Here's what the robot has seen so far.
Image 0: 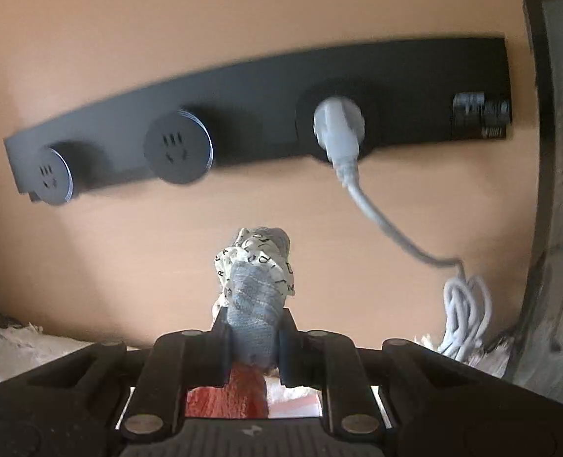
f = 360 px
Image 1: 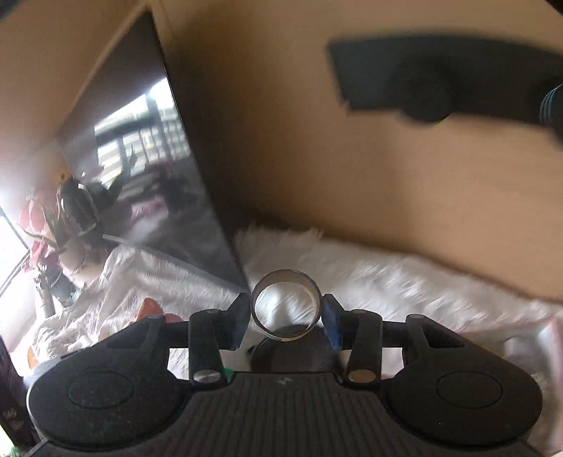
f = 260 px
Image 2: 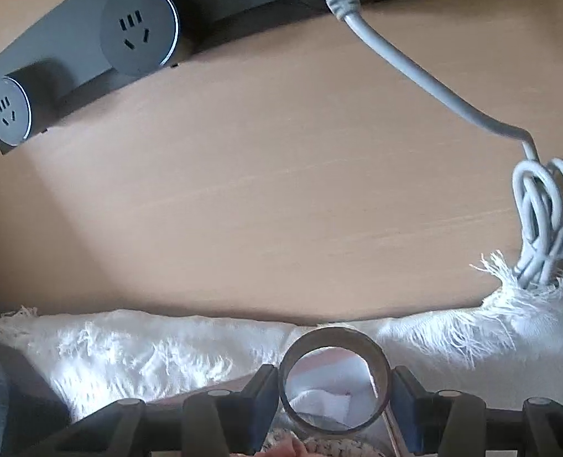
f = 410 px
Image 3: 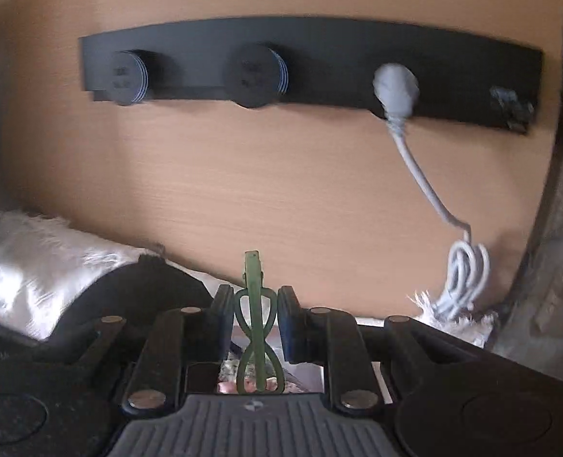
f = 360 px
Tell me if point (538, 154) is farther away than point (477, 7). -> Yes
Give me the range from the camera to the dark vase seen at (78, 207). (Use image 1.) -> 28.5 inches
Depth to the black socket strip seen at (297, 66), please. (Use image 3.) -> 11.0 inches
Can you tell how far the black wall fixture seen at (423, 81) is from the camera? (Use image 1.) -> 6.9 inches
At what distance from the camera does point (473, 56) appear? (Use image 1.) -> 5.3 inches
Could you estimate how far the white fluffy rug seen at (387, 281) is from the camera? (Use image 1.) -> 13.0 inches
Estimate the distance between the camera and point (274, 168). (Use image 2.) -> 11.1 inches
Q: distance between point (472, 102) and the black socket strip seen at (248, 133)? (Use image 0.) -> 6.8 inches
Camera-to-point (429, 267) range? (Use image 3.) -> 13.6 inches
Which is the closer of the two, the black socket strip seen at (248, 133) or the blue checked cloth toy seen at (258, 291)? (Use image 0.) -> The blue checked cloth toy
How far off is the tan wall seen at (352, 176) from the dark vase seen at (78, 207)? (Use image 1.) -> 36.4 inches
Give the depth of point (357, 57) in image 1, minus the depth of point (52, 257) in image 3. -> -8.8 inches
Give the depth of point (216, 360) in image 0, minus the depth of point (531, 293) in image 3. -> -6.4 inches
